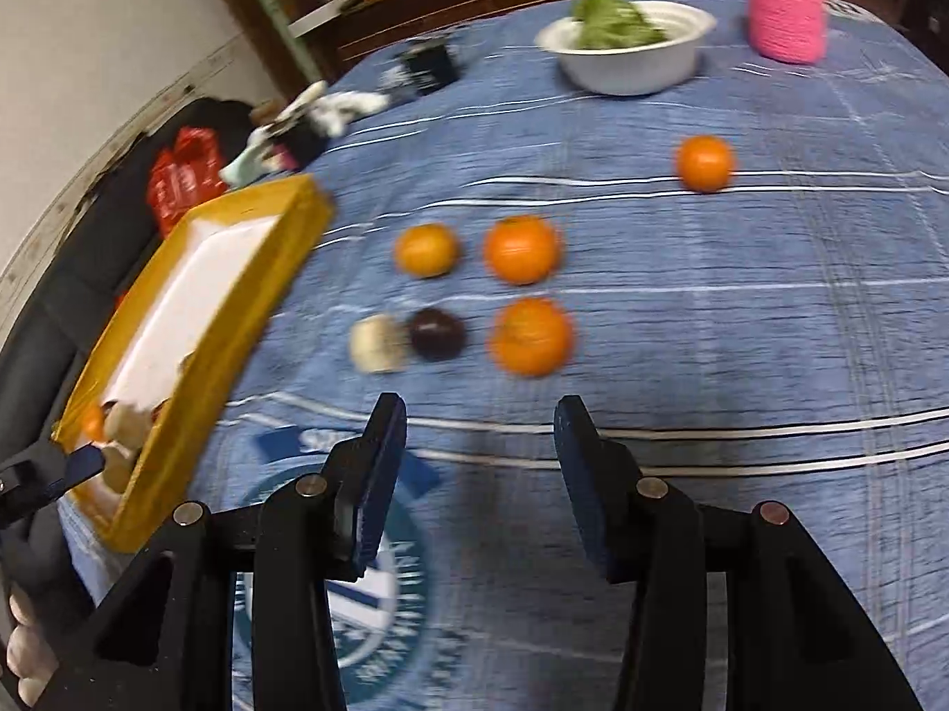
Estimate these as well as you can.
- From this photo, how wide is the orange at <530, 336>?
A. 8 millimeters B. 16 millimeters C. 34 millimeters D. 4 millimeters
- C
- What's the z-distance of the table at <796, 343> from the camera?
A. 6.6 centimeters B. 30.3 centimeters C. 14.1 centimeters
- C
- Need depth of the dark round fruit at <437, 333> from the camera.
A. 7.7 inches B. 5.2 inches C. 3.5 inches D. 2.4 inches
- A
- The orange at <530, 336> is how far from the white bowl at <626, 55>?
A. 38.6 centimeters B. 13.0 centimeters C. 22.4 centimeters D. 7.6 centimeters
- C
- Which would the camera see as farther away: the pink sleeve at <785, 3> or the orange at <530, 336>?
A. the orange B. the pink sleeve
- B
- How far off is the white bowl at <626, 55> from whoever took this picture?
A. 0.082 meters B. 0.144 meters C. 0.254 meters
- C
